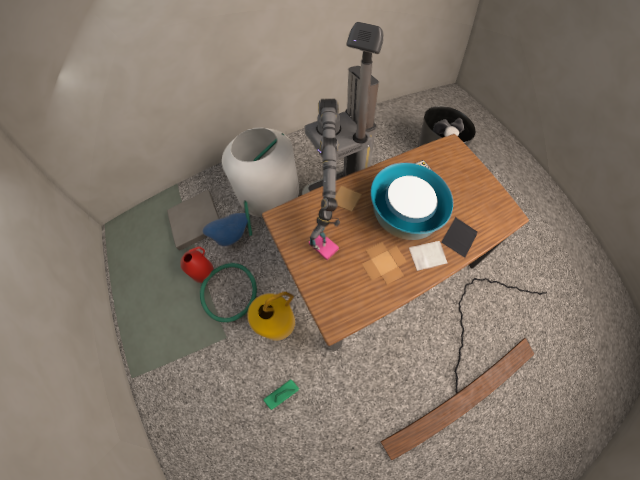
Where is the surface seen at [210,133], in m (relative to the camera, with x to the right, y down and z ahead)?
(-0.999, -0.972, 2.459)

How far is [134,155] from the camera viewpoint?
2188 millimetres

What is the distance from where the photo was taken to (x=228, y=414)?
1812 mm

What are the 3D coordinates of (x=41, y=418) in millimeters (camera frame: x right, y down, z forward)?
(-1491, 956, 864)

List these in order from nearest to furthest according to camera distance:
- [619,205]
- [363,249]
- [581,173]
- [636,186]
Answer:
1. [363,249]
2. [636,186]
3. [619,205]
4. [581,173]

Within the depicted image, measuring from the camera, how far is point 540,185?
8.463 ft

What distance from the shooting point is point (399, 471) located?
5.188 ft

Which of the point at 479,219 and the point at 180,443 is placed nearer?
the point at 479,219

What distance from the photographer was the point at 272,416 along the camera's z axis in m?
1.807

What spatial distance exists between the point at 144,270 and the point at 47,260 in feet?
3.023

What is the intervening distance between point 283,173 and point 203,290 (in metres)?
1.095

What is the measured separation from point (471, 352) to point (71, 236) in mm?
3427

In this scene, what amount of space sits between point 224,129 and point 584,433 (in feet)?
14.299

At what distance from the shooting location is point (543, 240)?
2.298m

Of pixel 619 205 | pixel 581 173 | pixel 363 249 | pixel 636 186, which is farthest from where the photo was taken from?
pixel 581 173

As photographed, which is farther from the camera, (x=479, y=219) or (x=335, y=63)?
(x=335, y=63)

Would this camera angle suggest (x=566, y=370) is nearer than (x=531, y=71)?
Yes

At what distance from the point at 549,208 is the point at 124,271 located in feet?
14.021

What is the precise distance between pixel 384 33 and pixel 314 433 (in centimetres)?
342.2

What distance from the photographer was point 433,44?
8.644 ft

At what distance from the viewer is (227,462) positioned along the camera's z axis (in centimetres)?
164.3

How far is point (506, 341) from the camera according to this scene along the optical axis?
1.938 m

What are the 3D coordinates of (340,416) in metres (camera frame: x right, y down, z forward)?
(0.142, 1.220, 1.796)
